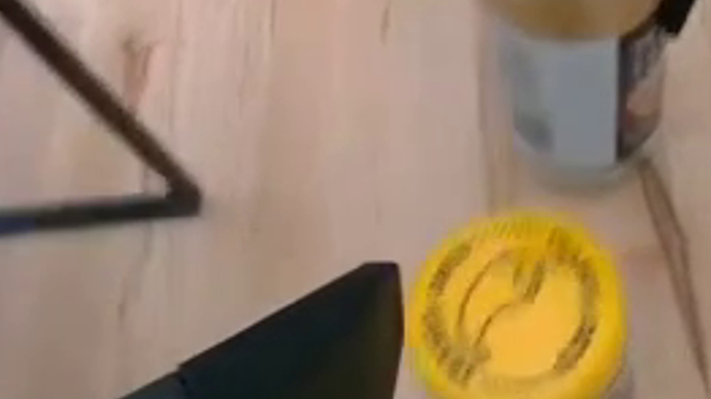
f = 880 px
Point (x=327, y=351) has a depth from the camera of 8.5 cm.
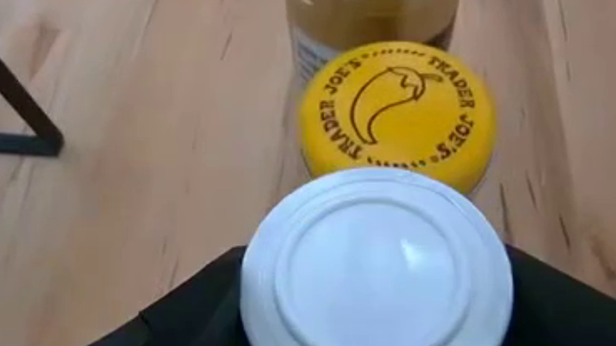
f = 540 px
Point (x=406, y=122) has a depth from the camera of 12.9 cm.
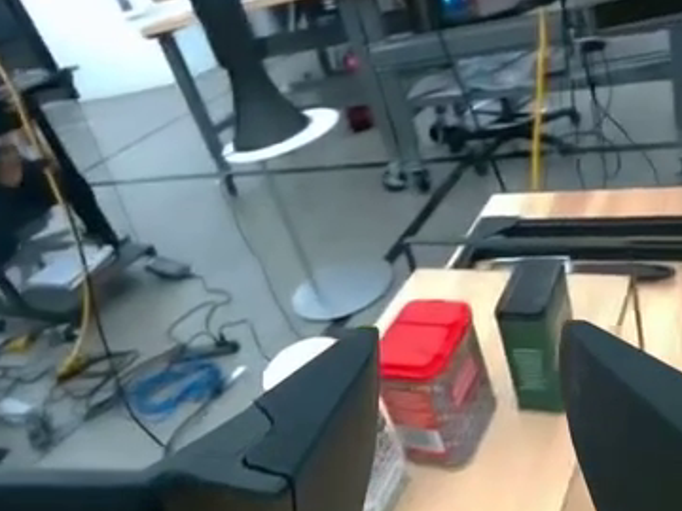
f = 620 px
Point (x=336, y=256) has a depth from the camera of 266.2 cm.
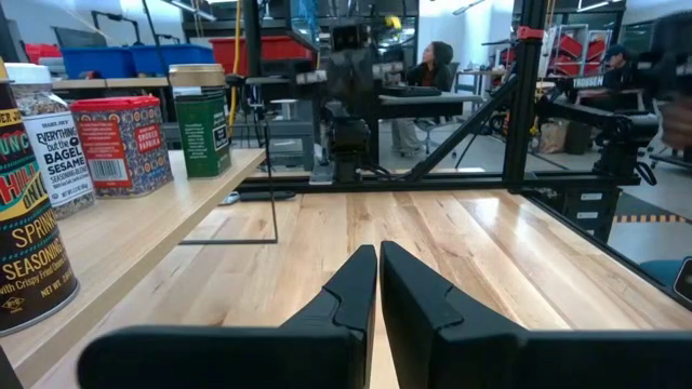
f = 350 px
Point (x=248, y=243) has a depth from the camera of 54.4 cm.
